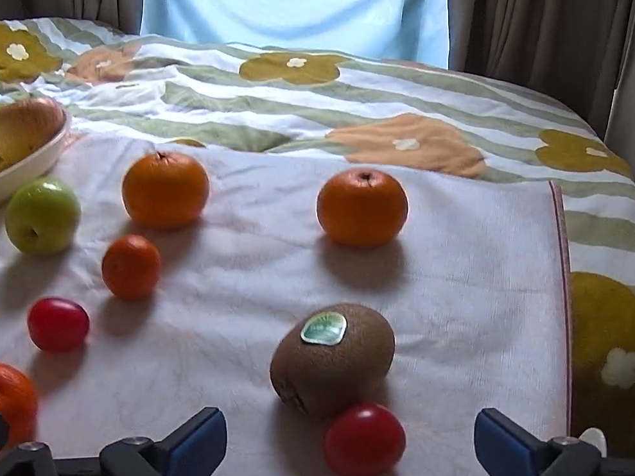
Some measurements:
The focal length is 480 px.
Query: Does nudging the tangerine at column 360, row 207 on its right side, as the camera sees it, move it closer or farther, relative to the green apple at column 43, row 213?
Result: closer
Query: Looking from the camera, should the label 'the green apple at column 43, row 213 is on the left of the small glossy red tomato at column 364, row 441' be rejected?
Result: no
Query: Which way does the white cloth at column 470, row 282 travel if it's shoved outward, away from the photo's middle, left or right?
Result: right
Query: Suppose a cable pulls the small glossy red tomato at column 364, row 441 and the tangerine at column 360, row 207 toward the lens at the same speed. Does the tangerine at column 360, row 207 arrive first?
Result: no
